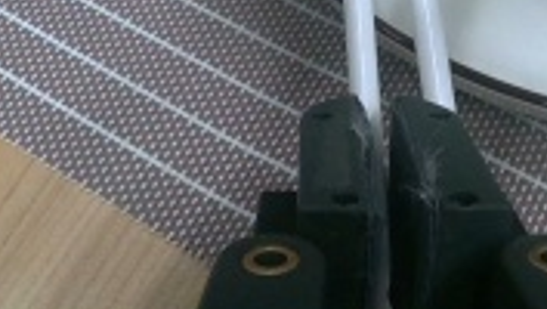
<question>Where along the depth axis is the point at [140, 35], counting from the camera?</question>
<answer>Roughly 6.3 inches from the viewpoint.</answer>
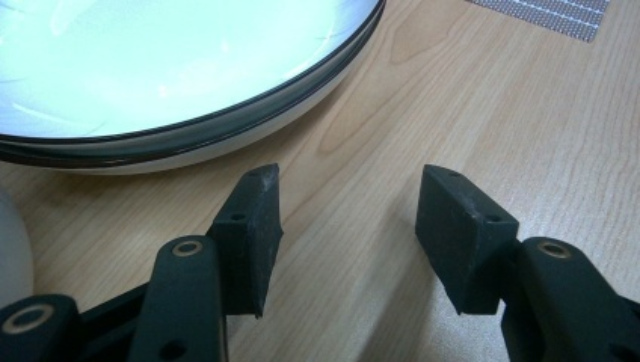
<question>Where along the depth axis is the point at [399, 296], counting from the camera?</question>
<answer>Roughly 3.9 inches from the viewpoint.</answer>
